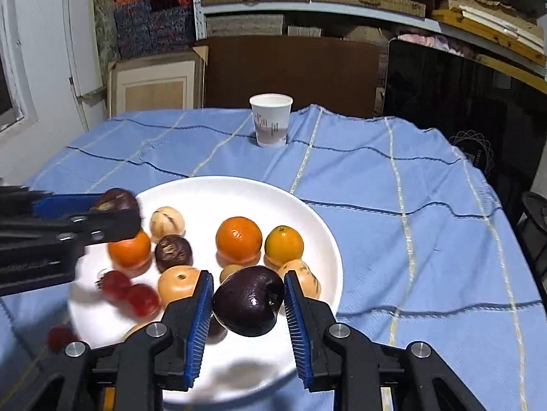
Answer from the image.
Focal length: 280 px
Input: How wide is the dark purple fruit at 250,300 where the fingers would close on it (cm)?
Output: 2.8 cm
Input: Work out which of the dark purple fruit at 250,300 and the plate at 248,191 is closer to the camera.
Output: Closer: the dark purple fruit
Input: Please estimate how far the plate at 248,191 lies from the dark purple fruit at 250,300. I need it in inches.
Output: Best guess: 9.0 in.
